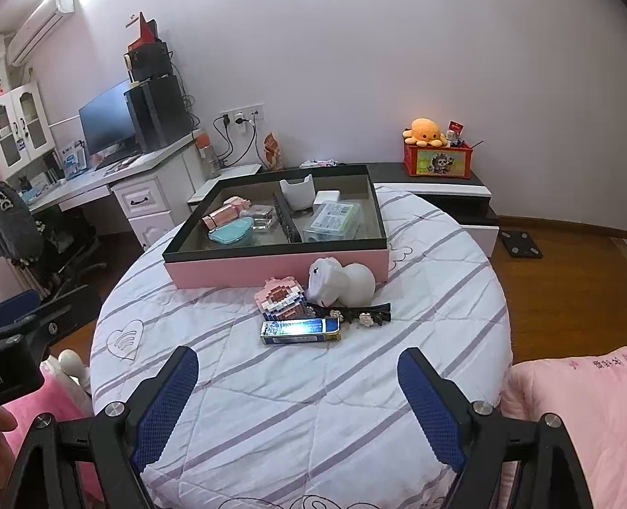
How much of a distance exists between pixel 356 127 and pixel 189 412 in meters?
1.479

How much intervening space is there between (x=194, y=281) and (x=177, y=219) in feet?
3.467

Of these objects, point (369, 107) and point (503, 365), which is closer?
point (503, 365)

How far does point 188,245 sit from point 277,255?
0.550 ft

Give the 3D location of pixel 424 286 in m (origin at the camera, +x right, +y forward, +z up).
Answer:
(0.129, 0.310, -0.035)

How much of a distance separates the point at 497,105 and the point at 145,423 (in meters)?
1.771

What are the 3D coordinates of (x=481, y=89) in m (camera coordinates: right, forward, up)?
(0.903, 1.130, 0.897)

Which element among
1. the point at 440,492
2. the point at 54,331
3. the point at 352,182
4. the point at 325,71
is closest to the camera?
the point at 54,331

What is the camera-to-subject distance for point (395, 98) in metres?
1.268

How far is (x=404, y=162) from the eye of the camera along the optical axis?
144.1cm

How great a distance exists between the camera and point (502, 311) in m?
0.266

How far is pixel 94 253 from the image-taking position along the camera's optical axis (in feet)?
6.409

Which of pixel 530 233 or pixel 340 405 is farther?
pixel 530 233

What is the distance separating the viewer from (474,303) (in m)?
0.278

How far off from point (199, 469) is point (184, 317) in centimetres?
18.9

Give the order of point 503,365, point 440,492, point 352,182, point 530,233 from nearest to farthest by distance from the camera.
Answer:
point 440,492 < point 503,365 < point 352,182 < point 530,233

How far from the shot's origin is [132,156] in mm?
1234

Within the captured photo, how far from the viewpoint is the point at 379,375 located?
0.231m

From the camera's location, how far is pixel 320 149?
1.496 metres

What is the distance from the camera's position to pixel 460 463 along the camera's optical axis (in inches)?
2.12

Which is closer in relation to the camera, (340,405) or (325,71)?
(340,405)

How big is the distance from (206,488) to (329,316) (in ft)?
0.687

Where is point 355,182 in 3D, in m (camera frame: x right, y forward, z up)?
(0.076, 0.495, 0.129)
